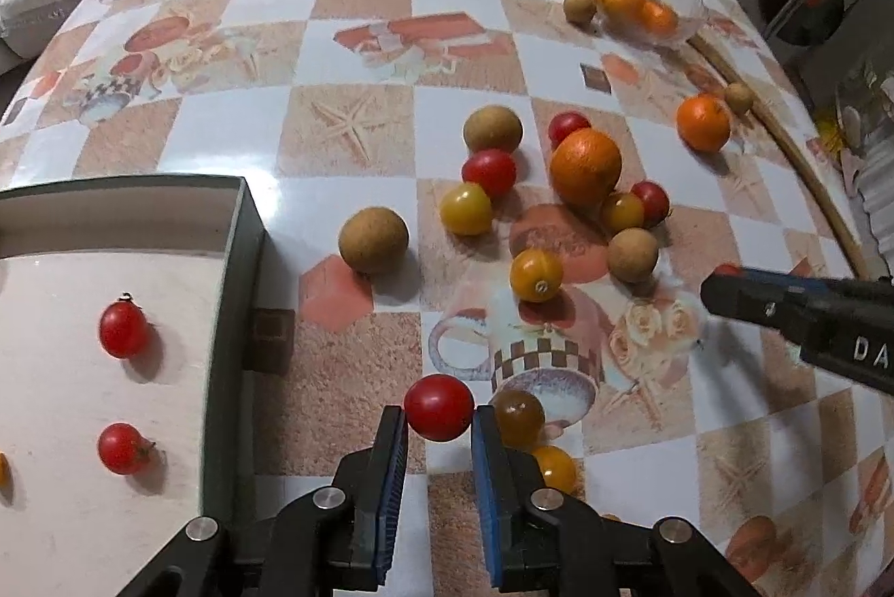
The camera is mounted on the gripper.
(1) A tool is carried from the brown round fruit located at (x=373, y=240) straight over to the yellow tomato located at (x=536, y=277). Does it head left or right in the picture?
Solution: right
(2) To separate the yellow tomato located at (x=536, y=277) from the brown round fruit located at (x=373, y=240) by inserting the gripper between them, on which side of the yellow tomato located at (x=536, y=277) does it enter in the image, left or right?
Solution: left
